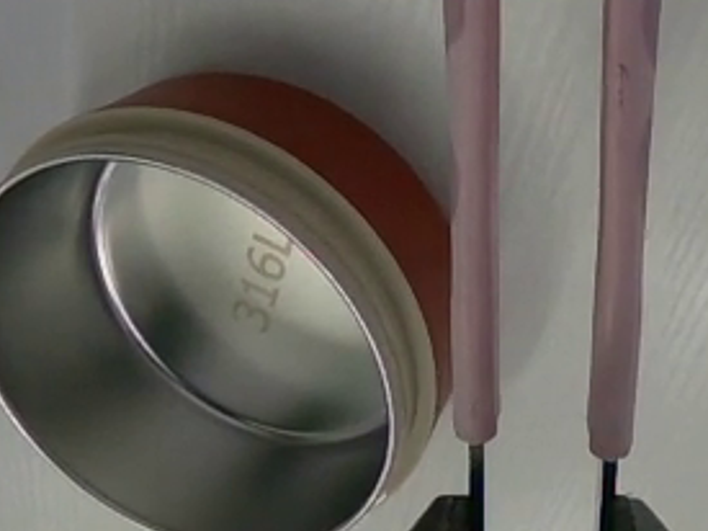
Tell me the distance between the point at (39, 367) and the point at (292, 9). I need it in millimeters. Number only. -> 112
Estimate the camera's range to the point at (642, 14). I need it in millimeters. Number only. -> 119
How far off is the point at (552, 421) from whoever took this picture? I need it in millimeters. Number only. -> 273
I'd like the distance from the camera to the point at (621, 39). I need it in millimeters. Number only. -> 120
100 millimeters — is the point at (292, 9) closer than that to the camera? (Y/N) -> N.
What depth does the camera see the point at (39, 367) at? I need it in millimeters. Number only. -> 278
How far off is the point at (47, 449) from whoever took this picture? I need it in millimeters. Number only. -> 273
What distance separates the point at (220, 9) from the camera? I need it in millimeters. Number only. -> 258
